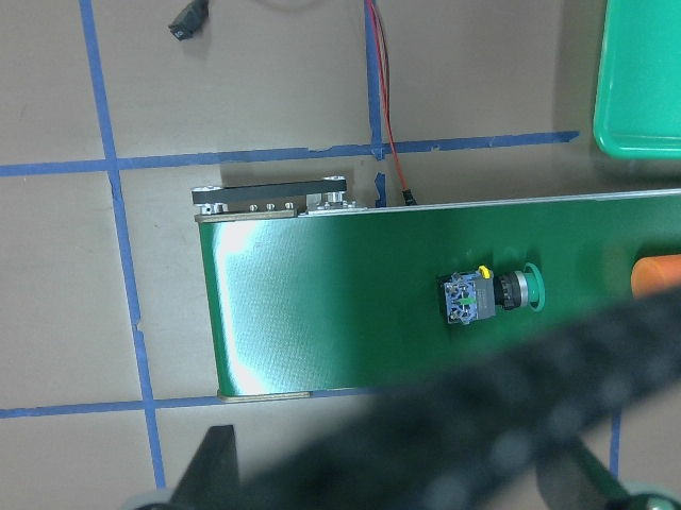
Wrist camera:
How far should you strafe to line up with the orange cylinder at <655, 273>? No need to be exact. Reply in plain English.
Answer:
Probably 9 inches to the right.
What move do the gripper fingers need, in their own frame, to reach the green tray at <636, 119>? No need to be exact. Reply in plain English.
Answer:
10 inches to the right, 6 inches up and 12 inches forward in the hand's frame.
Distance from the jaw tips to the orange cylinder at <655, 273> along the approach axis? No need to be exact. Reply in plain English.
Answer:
Something like 9 inches.
